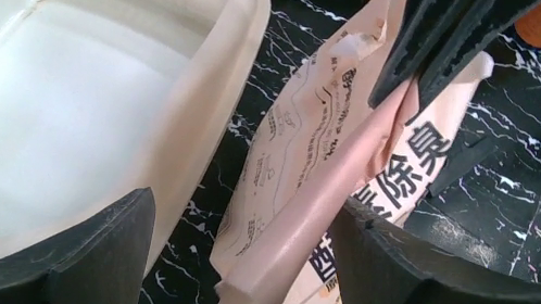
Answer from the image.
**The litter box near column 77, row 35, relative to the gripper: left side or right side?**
Left.

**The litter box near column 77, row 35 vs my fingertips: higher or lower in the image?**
Higher.

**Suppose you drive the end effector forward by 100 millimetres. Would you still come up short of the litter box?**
Yes.

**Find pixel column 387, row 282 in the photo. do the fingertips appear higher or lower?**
Higher.

